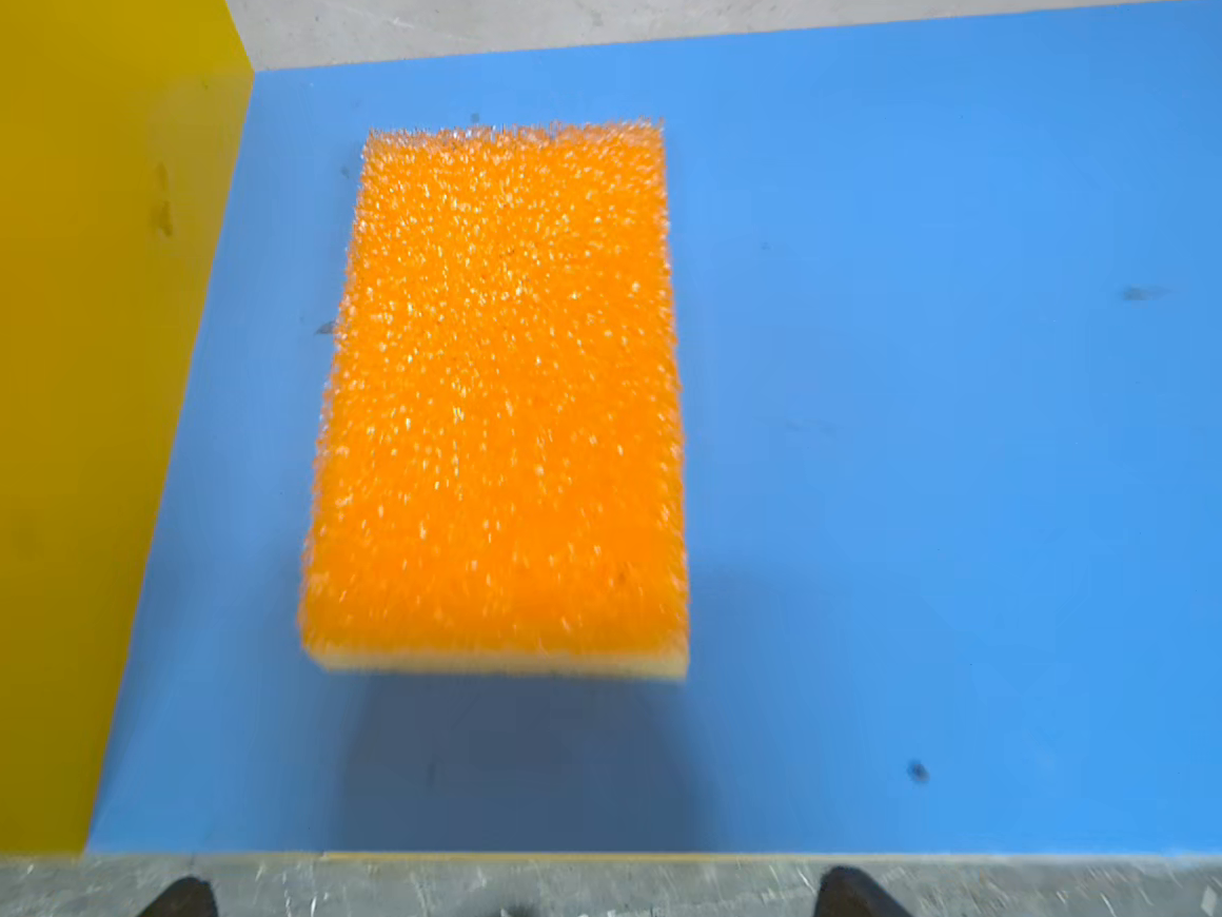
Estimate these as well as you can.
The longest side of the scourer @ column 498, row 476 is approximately 11.7 cm.
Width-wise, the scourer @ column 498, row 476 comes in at 7.0 cm.
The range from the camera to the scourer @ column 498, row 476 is 13.4 cm.
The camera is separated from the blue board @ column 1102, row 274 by 15.9 cm.
